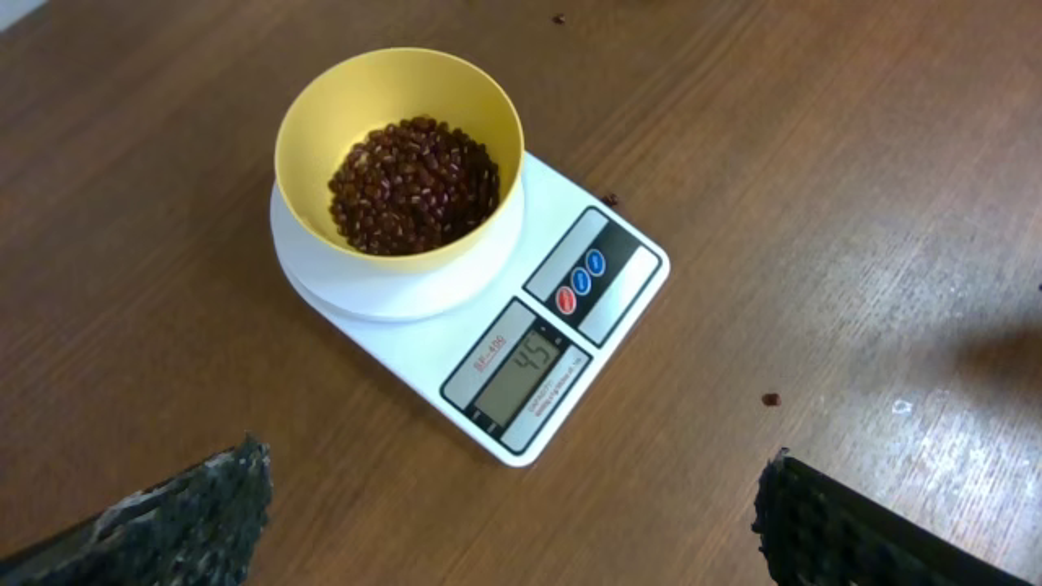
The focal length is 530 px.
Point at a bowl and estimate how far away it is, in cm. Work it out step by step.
Position in the image: (393, 83)
Opposite edges: (295, 99), (502, 209)
Apparent size = sqrt((502 - 295)^2 + (209 - 99)^2) = 234 px
Physical size ≈ 11.7 cm
Depth = focal length * physical size / apparent size = 530 * 11.7 / 234 = 26.5 cm
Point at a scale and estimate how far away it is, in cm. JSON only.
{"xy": [497, 331], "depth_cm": 29.1}
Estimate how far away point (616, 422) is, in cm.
29.8
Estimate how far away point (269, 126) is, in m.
0.36
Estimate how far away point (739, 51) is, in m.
0.39
